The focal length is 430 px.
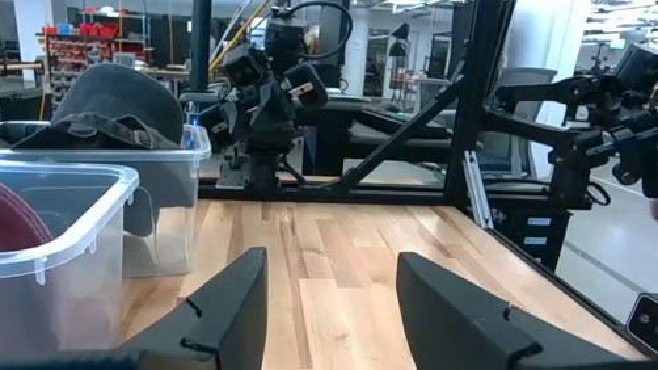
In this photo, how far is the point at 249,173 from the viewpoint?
851 millimetres

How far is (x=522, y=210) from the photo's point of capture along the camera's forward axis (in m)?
0.94

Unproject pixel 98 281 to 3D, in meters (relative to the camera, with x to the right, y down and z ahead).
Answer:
(-0.177, 0.074, 0.312)

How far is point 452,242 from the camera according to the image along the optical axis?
73.3 cm

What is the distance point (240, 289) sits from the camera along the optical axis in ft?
0.26

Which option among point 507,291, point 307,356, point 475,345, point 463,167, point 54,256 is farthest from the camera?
point 463,167

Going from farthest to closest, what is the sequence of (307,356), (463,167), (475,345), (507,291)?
(463,167), (507,291), (307,356), (475,345)

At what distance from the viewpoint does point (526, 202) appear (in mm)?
930

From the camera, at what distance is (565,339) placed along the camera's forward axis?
0.07 meters

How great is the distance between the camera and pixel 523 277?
62.6 cm

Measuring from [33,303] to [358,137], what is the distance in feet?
3.70

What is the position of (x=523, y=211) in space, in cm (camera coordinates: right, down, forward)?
(41.6, 5.8, 93.8)

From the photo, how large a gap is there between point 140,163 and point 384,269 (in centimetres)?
36.0

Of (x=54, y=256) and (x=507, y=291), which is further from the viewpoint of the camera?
(x=507, y=291)

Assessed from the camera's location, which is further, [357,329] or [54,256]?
[357,329]

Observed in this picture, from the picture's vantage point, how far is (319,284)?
559mm

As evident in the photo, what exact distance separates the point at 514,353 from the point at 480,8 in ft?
2.67

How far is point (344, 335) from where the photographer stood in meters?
0.46

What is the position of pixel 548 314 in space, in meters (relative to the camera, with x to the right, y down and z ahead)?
(0.269, 0.159, 0.536)

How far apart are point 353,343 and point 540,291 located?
0.974 ft

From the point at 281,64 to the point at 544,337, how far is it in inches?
22.49

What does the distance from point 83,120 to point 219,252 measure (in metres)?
0.26

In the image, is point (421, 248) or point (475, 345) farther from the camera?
point (421, 248)
